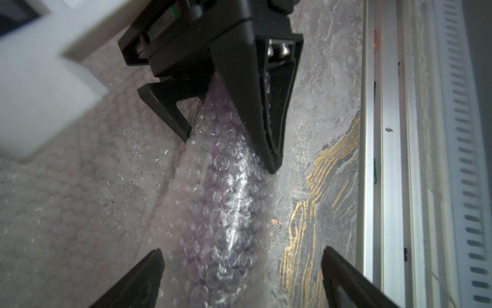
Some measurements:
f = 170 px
Q: For the wine bottle @ x=210, y=149, what's the left/right correction for the gripper? Answer in cm. Answer in JSON. Count right as positive.
A: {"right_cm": -2}
Q: If we only count the gripper's forward direction, how far is the wine bottle @ x=210, y=149 from the fingertips? Answer in cm. Answer in JSON.
A: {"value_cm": 3}
Q: vertical offset of the wine bottle @ x=210, y=149 from the tool axis in the gripper's frame? Answer in cm. Answer in JSON. Positive means up.
A: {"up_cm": 4}
